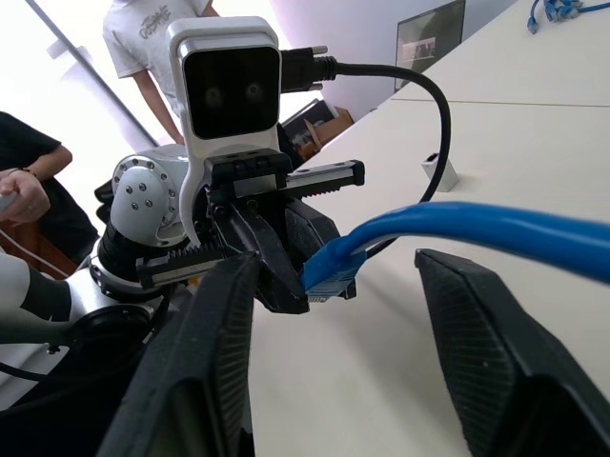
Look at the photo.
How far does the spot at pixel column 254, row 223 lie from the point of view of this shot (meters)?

The spot at pixel column 254, row 223 sits about 0.143 meters away.

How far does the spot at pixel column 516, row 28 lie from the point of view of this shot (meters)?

The spot at pixel column 516, row 28 sits about 0.557 meters away.

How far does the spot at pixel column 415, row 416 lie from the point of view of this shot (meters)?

The spot at pixel column 415, row 416 sits about 0.212 meters away.

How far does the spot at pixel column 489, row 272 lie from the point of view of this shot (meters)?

The spot at pixel column 489, row 272 sits about 0.078 meters away.

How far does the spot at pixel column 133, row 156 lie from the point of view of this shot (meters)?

The spot at pixel column 133, row 156 sits about 0.244 meters away.

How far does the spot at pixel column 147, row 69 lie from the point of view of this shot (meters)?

The spot at pixel column 147, row 69 sits about 1.086 meters away.

